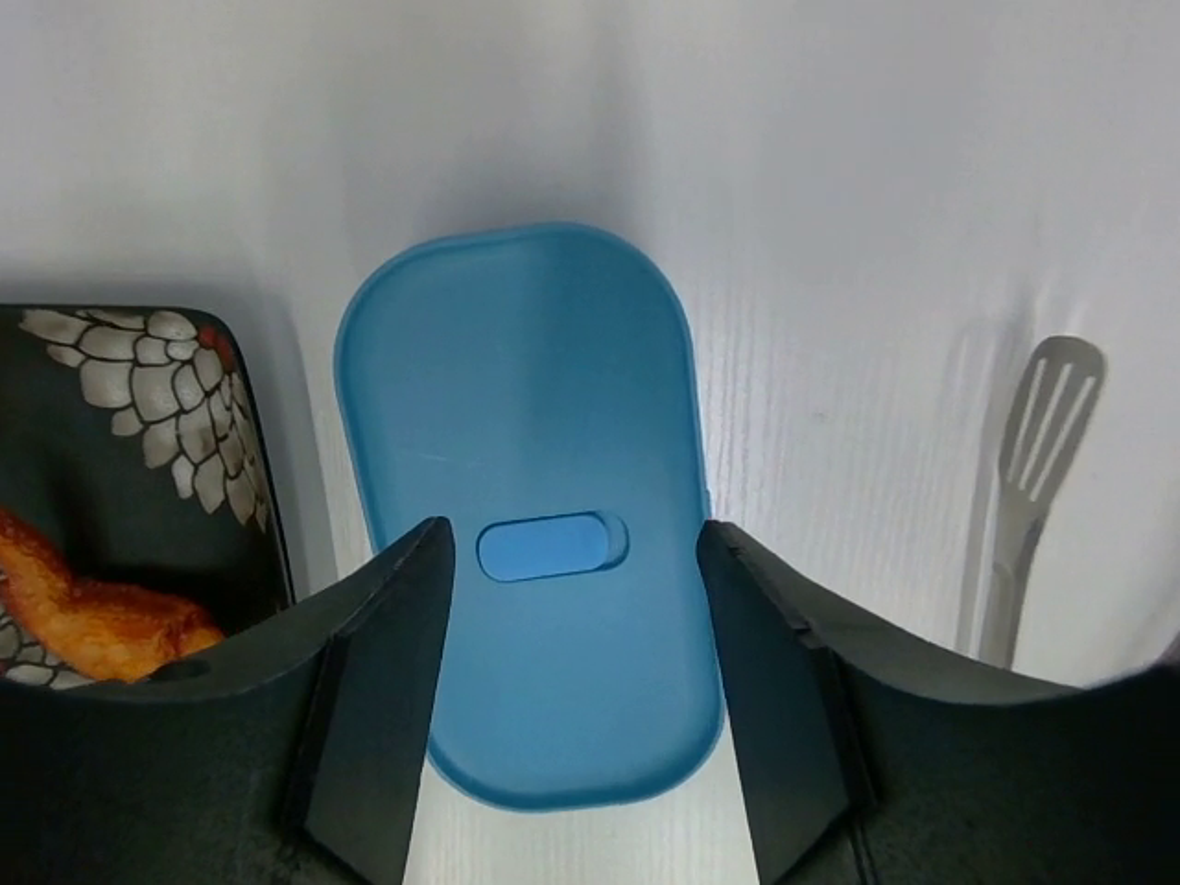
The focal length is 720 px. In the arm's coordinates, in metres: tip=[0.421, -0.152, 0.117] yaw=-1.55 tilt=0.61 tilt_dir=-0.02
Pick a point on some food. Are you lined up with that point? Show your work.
Food: pixel (117, 631)
Where the gripper would land if lowered vertically: (580, 459)
Offset right in the image ≈ -0.162 m
Offset up in the image ≈ -0.071 m
Image right, in the arm's axes = (cos(yaw), sin(yaw)) = (cos(-1.55), sin(-1.55)) = (0.021, -1.000)
Image up, in the arm's axes = (-sin(yaw), cos(yaw)) = (1.000, 0.021)
Move = offset right * image right + offset up * image up = -0.162 * (0.021, -1.000) + (-0.071) * (1.000, 0.021) = (-0.074, 0.161) m
Goal = tip + move = (0.421, -0.152) + (-0.074, 0.161) = (0.347, 0.009) m
Length of the move = sqrt((-0.074)^2 + 0.161^2) = 0.177 m
Lined up (within 0.02 m)? 0.177 >= 0.02, so no
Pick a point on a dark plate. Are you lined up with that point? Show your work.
Dark plate: pixel (133, 452)
Where the gripper would land if lowered vertically: (580, 459)
Offset right in the image ≈ -0.156 m
Offset up in the image ≈ -0.011 m
Image right, in the arm's axes = (cos(yaw), sin(yaw)) = (cos(-1.55), sin(-1.55)) = (0.021, -1.000)
Image up, in the arm's axes = (-sin(yaw), cos(yaw)) = (1.000, 0.021)
Move = offset right * image right + offset up * image up = -0.156 * (0.021, -1.000) + (-0.011) * (1.000, 0.021) = (-0.014, 0.156) m
Goal = tip + move = (0.421, -0.152) + (-0.014, 0.156) = (0.407, 0.004) m
Length of the move = sqrt((-0.014)^2 + 0.156^2) = 0.157 m
Lined up (within 0.02 m)? 0.157 >= 0.02, so no
